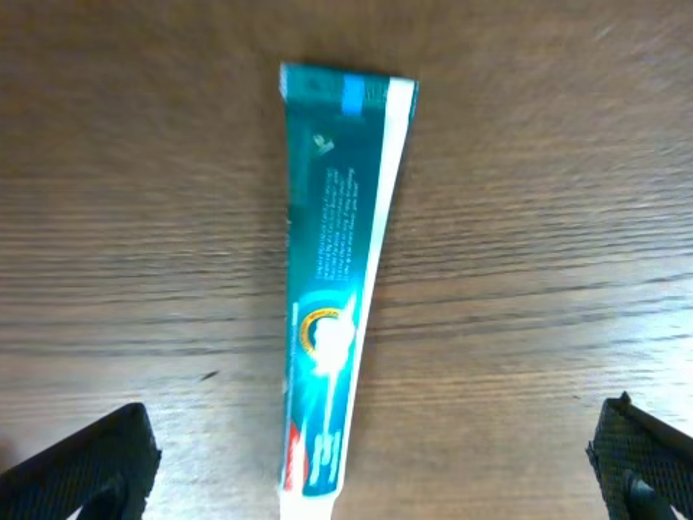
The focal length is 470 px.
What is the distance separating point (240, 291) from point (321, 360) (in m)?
0.037

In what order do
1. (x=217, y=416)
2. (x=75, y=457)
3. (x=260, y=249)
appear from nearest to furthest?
(x=75, y=457) → (x=260, y=249) → (x=217, y=416)

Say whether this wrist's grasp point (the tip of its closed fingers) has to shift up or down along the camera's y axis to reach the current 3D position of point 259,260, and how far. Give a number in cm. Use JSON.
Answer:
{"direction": "up", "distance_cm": 3.4}

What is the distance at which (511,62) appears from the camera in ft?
0.411

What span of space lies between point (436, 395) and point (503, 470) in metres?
0.041

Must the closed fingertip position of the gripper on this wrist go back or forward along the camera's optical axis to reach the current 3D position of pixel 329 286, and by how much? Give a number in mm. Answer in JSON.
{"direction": "forward", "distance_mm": 36}

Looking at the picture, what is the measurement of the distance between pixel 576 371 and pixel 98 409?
0.544 feet

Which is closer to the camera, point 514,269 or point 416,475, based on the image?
point 514,269

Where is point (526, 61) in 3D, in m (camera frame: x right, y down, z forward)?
(0.049, -0.054, 0.125)

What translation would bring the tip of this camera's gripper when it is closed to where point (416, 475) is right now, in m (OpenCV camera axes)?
(0.020, 0.045, 0.075)

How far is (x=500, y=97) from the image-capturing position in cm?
12.8

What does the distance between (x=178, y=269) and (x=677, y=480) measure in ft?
0.446

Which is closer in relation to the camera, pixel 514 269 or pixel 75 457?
pixel 75 457

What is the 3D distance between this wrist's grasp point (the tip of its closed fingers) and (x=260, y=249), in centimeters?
7.1

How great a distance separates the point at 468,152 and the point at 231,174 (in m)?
0.069

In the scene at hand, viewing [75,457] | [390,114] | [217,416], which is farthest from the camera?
[217,416]

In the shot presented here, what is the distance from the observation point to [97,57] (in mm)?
133

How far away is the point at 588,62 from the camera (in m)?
0.124

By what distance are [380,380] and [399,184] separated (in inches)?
2.63

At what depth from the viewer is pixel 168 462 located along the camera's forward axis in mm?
175

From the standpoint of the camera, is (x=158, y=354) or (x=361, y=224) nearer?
(x=361, y=224)

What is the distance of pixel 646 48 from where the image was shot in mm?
121

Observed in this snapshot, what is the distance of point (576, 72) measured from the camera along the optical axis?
12.5cm

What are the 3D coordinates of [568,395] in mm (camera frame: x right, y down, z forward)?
(76, 46, 155)

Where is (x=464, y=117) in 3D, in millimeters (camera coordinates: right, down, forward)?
(33, -40, 131)

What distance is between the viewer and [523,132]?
13.1 cm

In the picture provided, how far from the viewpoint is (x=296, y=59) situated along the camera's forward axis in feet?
0.425
